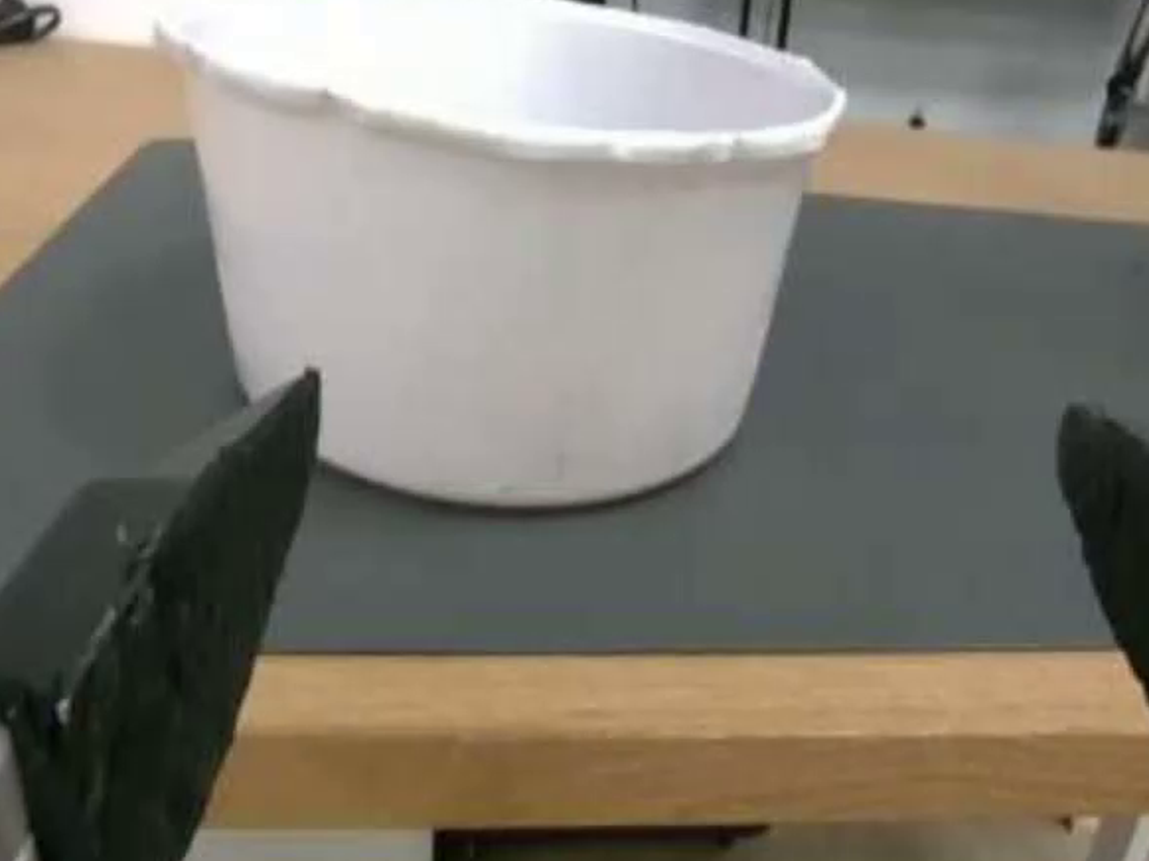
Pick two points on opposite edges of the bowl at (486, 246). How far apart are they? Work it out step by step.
Physical size ≈ 18.3 cm
Edge pixels: (203, 190), (774, 304)
Size in the image = sqrt((774 - 203)^2 + (304 - 190)^2) = 582 px
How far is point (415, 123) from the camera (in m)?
0.24
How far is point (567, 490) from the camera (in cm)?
31.5
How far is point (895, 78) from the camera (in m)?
3.19
